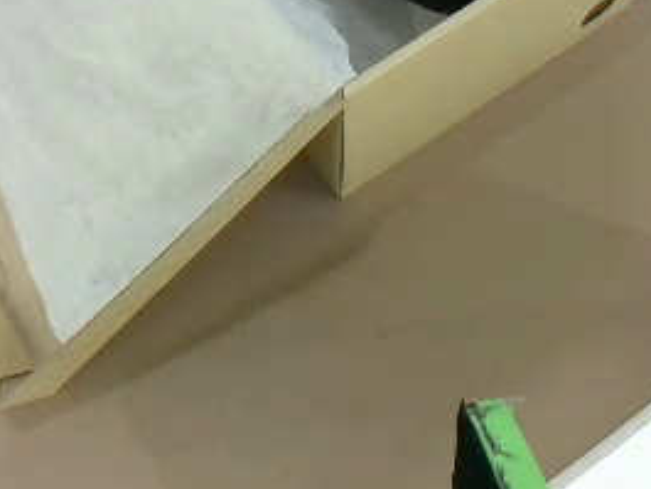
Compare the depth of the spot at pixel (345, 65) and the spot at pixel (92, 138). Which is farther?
the spot at pixel (92, 138)
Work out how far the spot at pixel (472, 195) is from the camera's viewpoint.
45 cm
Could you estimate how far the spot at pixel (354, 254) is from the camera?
45 cm
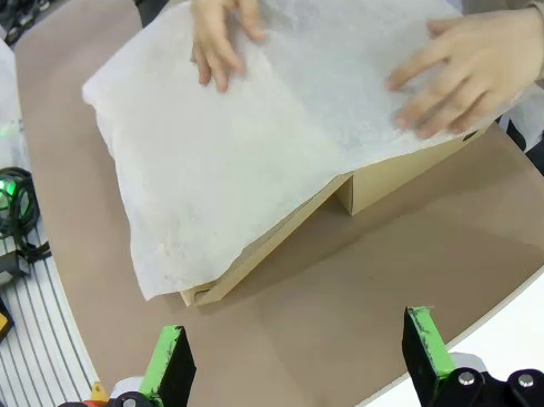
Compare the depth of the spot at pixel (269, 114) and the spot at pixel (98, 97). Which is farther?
the spot at pixel (98, 97)
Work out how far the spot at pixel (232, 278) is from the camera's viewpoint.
42 cm
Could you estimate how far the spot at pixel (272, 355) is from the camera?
41 cm
